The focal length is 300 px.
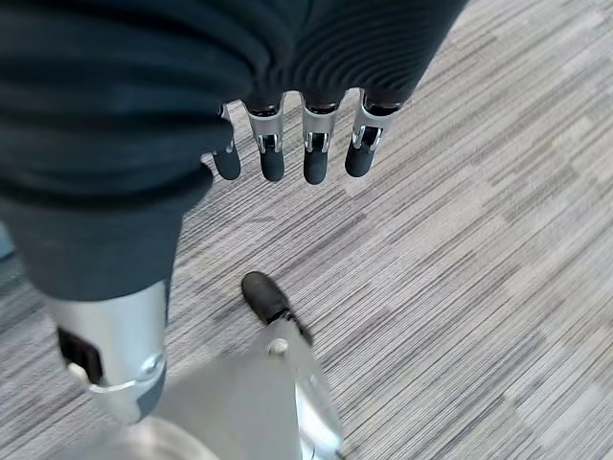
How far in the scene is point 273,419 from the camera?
0.222 m

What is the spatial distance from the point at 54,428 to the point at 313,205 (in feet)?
2.033

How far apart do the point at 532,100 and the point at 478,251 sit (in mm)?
375

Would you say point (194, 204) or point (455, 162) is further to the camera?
point (455, 162)

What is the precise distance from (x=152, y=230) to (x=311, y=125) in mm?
109

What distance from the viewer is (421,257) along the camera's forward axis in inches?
23.78

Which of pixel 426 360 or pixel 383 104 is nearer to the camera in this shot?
pixel 383 104

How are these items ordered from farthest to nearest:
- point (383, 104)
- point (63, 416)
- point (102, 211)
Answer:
1. point (63, 416)
2. point (383, 104)
3. point (102, 211)

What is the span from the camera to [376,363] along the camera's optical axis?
0.572 m

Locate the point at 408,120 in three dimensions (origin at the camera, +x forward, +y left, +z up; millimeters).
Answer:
(657, -252, 269)

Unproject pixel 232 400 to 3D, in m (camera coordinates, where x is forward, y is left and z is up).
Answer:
(0.207, 0.041, -0.107)

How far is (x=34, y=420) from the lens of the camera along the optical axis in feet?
1.729

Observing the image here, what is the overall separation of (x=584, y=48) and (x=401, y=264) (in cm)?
70.0

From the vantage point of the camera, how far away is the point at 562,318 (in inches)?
23.33

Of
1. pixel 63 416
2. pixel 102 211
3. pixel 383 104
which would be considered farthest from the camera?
pixel 63 416

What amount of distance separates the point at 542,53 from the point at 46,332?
3.960 feet

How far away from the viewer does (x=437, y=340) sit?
582mm

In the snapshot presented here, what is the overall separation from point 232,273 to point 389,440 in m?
0.422

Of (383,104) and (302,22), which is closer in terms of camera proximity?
(302,22)

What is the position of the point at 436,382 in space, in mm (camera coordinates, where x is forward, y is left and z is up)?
(570, -271, -261)

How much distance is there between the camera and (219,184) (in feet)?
2.046

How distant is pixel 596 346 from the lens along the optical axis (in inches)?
23.02

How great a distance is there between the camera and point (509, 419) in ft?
1.844
